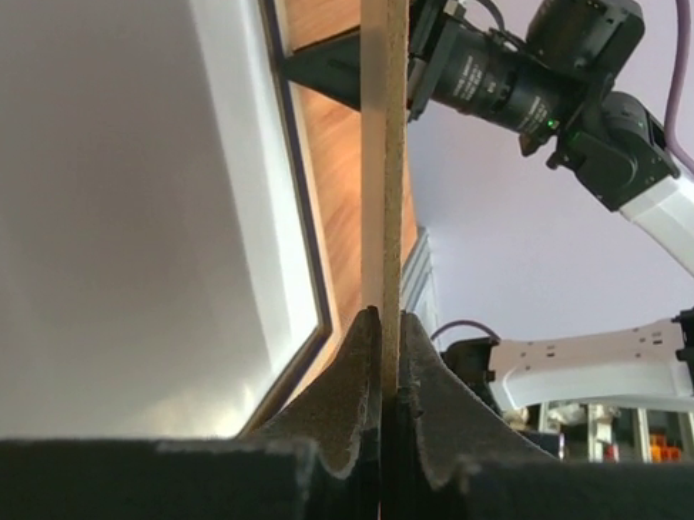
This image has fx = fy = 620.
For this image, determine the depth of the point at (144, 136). ~34.7 cm
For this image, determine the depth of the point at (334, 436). ~7.6 cm
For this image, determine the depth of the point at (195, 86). ~38.8 cm
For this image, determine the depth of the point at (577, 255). ~90.8 cm
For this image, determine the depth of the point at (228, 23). ~42.1 cm
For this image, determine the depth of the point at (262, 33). ~46.2 cm
